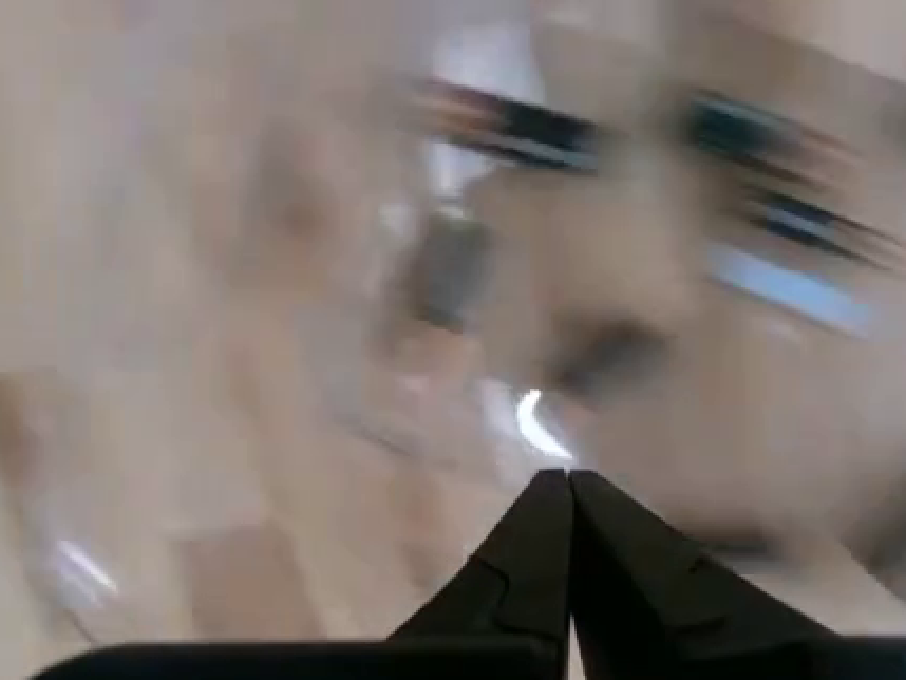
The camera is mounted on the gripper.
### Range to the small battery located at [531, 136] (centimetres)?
approx. 18.3cm

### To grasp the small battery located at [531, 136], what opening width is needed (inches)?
approx. 0.6in

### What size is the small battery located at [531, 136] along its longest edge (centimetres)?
approx. 4.7cm

